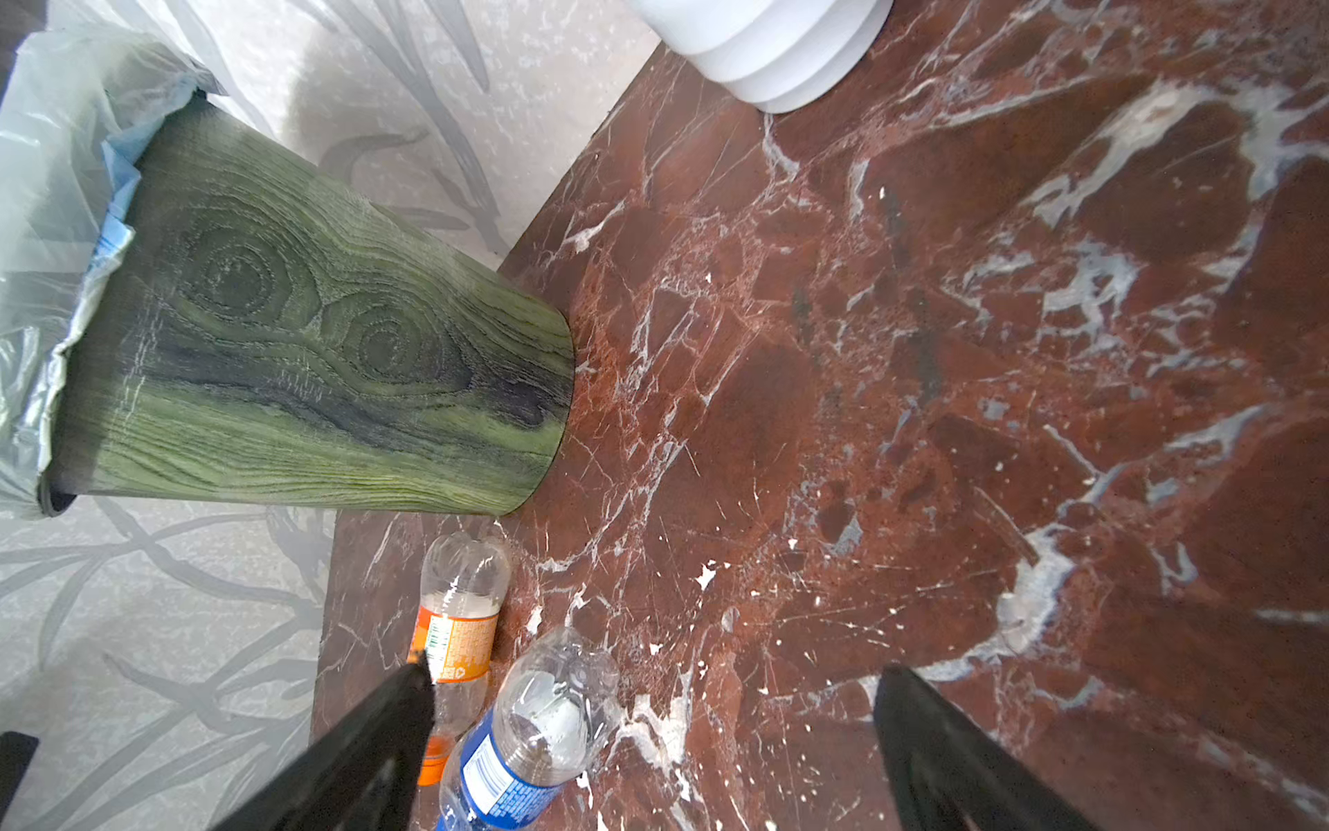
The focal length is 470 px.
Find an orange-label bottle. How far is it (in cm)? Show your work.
Pixel: (454, 642)
Edges: (412, 643), (491, 650)
Apparent span = sqrt((491 - 412)^2 + (650 - 643)^2) = 79 px
Actual span ≈ 5.4 cm
Depth = focal length * actual span / apparent span = 470 * 5.4 / 79 = 32.1 cm
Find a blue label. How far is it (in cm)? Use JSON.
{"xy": [505, 800], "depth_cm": 23.8}
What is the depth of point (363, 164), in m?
0.449
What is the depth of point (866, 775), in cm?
17.2
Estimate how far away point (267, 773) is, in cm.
64.4
